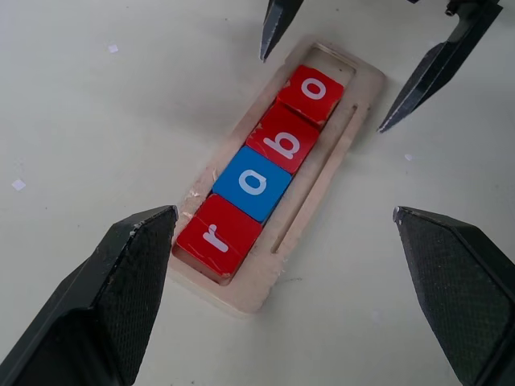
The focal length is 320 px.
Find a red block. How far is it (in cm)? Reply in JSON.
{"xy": [283, 137], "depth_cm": 17.2}
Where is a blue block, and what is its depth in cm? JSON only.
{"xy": [253, 182], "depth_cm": 16.2}
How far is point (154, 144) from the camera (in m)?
0.170
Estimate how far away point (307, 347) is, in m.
0.148
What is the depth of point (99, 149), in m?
0.164
